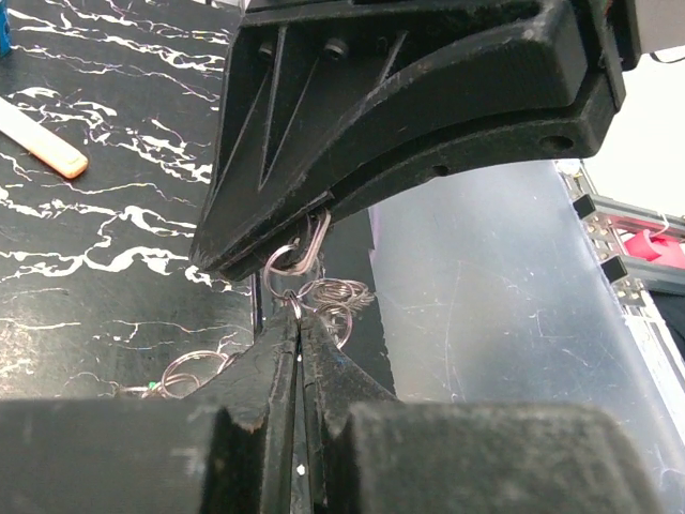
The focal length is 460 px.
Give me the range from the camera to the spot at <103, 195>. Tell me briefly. The camera sees the spot at <103, 195> at a depth of 37.2cm.
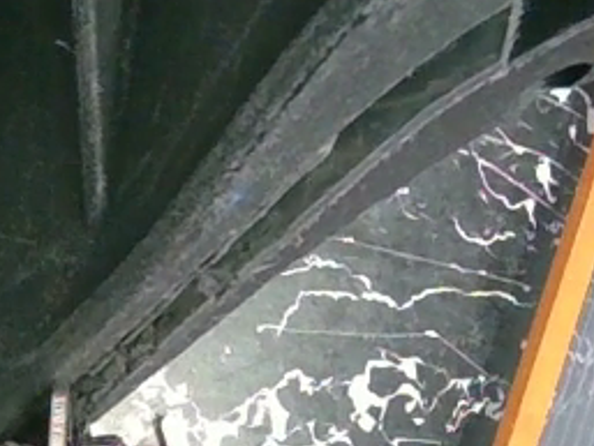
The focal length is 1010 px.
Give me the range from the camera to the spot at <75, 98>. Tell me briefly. The camera sees the spot at <75, 98> at a depth of 11.1cm.
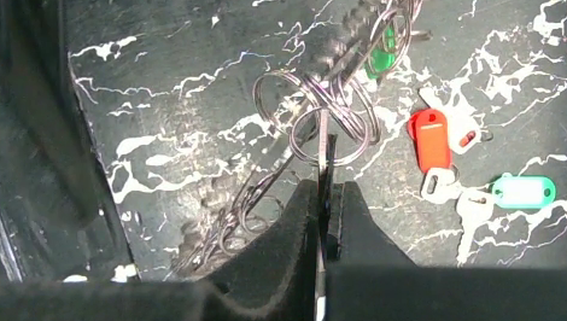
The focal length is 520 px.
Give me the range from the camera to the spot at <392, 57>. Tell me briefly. The camera sees the spot at <392, 57> at a depth of 34.7cm.
